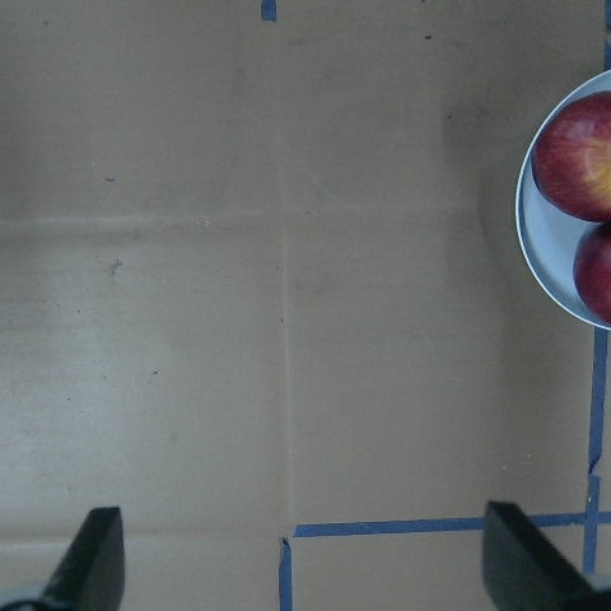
After going 30 centimeters forward, am I still short of the apple at column 597, row 155? Return a boolean. -> False
The plate at column 549, row 232 closer than 62 centimeters to the fingertips? Return a boolean. -> True
Looking at the image, does the apple at column 597, row 155 sit to the right of the end effector? Return a boolean. -> True
In the picture from the camera on the wrist, what's the up/down difference between the apple at column 597, row 155 and the gripper's direction line? -> For the arm to point straight at the apple at column 597, row 155, its up/down shift in the gripper's own frame is 12.9 centimeters up.
